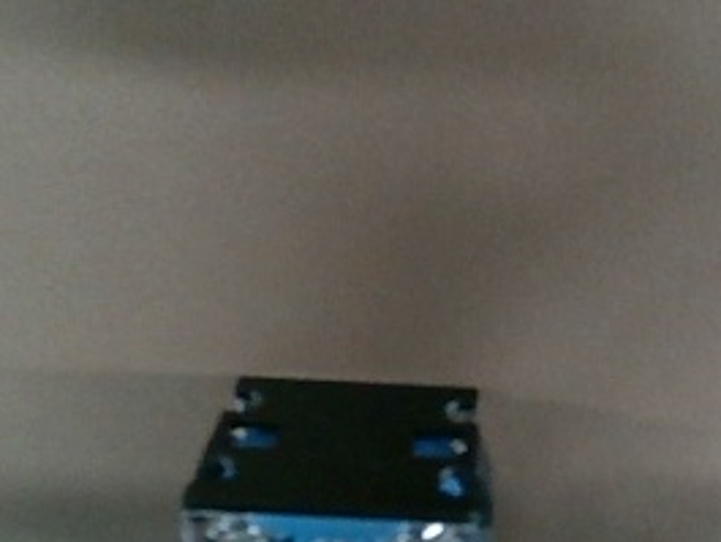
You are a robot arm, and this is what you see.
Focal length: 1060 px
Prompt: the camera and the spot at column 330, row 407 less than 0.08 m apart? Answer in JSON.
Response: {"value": false}

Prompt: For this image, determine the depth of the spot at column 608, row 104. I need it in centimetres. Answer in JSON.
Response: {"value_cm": 12}

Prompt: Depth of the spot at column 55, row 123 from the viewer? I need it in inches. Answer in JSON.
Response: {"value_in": 5}

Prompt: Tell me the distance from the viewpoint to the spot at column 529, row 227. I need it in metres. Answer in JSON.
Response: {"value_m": 0.13}

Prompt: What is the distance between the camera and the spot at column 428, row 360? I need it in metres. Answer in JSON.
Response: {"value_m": 0.14}

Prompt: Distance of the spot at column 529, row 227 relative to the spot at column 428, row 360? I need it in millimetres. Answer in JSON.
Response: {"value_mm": 23}

